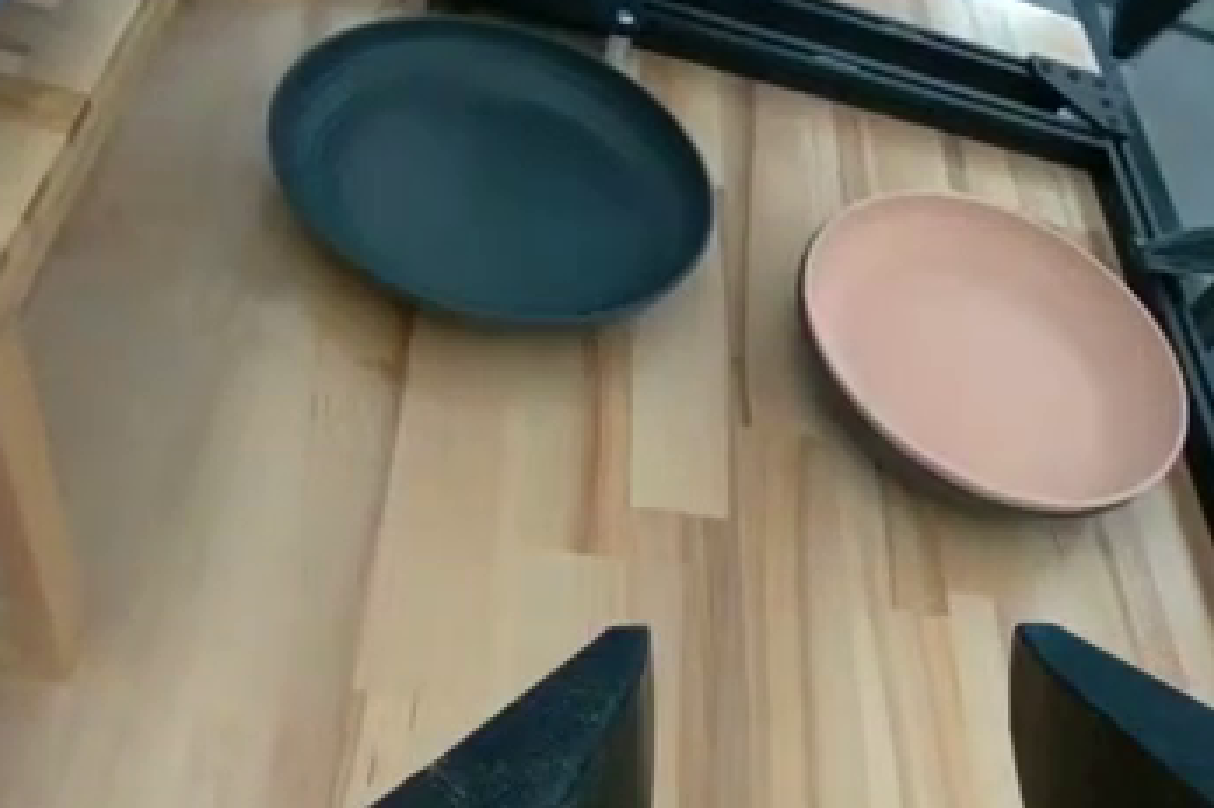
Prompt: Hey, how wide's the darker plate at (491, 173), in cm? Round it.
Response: 20

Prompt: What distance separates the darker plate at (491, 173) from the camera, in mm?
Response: 526

